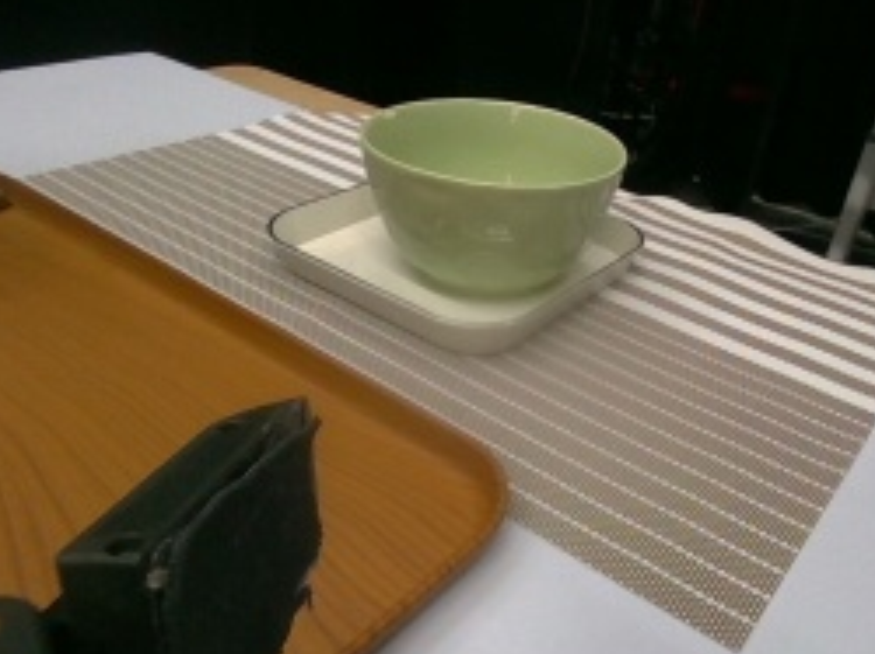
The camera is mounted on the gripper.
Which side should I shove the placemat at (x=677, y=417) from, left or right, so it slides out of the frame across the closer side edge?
left

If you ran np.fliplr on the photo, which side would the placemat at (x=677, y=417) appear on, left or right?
left

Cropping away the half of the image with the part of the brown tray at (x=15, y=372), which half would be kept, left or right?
right

